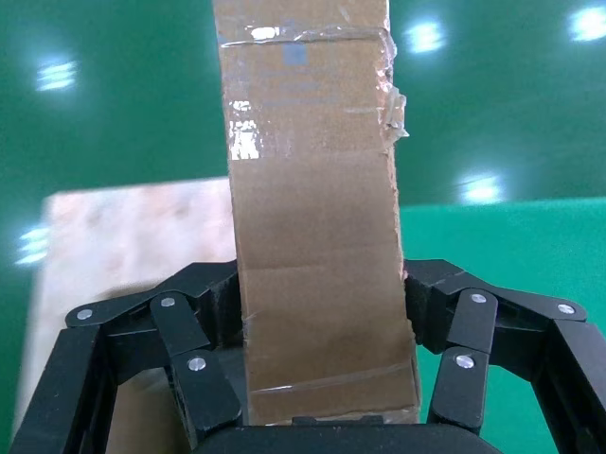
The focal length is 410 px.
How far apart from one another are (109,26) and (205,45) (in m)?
0.171

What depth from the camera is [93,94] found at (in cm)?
65.2

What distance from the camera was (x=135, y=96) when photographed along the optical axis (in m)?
0.652

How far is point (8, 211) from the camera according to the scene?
1.978ft

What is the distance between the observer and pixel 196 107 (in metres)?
0.649

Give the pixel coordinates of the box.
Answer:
[317,217]

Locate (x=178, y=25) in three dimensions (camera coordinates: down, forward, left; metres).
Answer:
(-0.340, 0.685, 0.210)

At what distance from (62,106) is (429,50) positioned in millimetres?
602

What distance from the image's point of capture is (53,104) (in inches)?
25.46

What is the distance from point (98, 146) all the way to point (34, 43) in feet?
0.746

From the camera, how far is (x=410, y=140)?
646 millimetres

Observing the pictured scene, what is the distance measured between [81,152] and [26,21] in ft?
0.895

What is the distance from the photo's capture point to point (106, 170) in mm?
621

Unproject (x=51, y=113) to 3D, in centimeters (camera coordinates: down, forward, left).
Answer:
(-18.3, 64.3, 40.3)

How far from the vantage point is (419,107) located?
65.9cm
